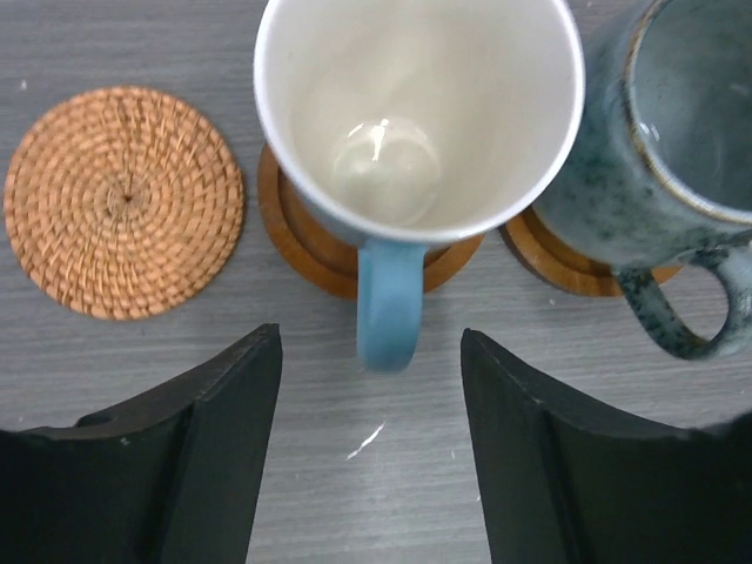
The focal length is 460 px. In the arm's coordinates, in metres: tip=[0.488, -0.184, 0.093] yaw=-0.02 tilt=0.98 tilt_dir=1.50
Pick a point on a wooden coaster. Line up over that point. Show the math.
Wooden coaster: pixel (301, 240)
Spot straight below the gripper: (369, 336)
Gap right in the picture ≈ -0.027 m
Gap up in the picture ≈ 0.041 m
Picture right, in the arm's axes = (cos(yaw), sin(yaw)) = (cos(-0.02), sin(-0.02)) = (1.000, -0.020)
Picture up, in the arm's axes = (-sin(yaw), cos(yaw)) = (0.020, 1.000)
Move = gap right × picture right + gap up × picture up = -0.027 × (1.000, -0.020) + 0.041 × (0.020, 1.000) = (-0.026, 0.042) m
New position = tip + move = (0.488, -0.184) + (-0.026, 0.042) = (0.462, -0.142) m
Distance to move = √((-0.026)² + 0.042²) = 0.049 m
Lined up before the move (within 0.02 m)? 0.049 ≥ 0.02, so no
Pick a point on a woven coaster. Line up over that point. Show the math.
Woven coaster: pixel (125, 203)
Spot straight below the gripper: (369, 336)
Gap right in the picture ≈ -0.107 m
Gap up in the picture ≈ 0.057 m
Picture right, in the arm's axes = (cos(yaw), sin(yaw)) = (cos(-0.02), sin(-0.02)) = (1.000, -0.020)
Picture up, in the arm's axes = (-sin(yaw), cos(yaw)) = (0.020, 1.000)
Move = gap right × picture right + gap up × picture up = -0.107 × (1.000, -0.020) + 0.057 × (0.020, 1.000) = (-0.106, 0.059) m
New position = tip + move = (0.488, -0.184) + (-0.106, 0.059) = (0.382, -0.125) m
Distance to move = √((-0.106)² + 0.059²) = 0.121 m
Lined up before the move (within 0.02 m)? 0.121 ≥ 0.02, so no
